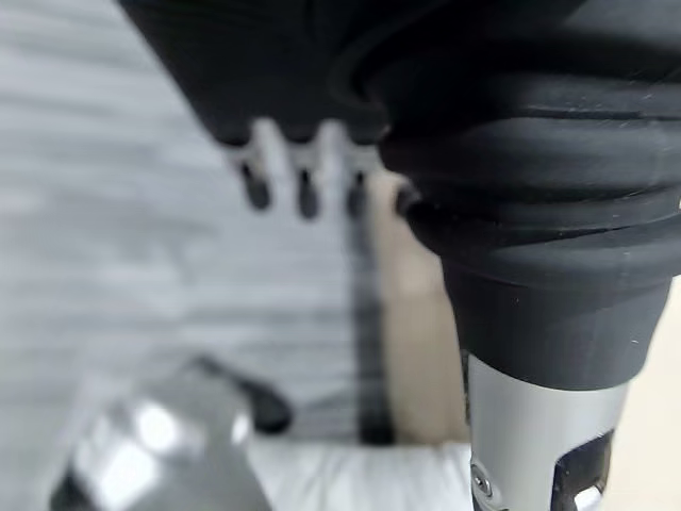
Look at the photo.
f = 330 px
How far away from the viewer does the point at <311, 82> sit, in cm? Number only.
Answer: 7.7
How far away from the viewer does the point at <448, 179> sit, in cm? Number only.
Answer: 7.3
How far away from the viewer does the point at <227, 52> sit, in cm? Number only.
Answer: 6.7
